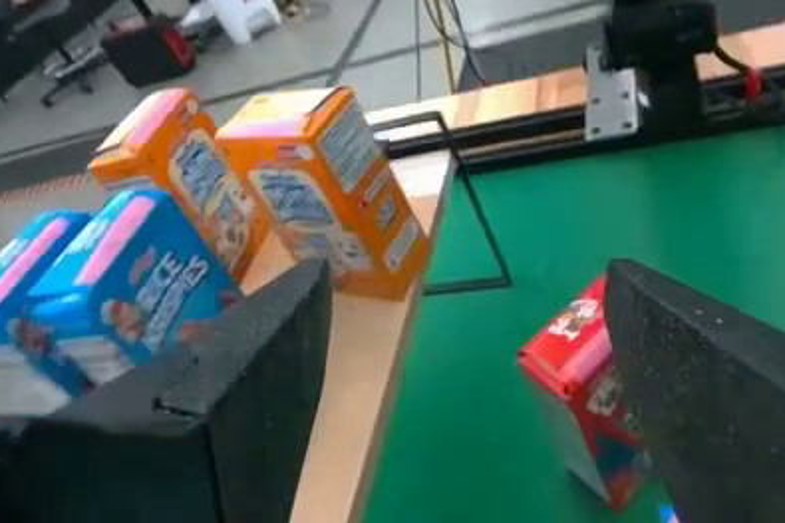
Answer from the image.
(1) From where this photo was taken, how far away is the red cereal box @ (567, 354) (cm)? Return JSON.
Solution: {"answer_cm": 32.8}
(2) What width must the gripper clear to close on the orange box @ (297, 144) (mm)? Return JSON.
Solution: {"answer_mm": 73}
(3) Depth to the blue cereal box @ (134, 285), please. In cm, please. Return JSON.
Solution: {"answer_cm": 29.3}
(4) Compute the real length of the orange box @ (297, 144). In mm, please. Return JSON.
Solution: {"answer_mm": 130}
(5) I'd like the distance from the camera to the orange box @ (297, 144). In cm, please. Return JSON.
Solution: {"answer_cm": 31.6}
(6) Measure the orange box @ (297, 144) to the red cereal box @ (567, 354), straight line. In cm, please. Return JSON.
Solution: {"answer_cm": 17.3}
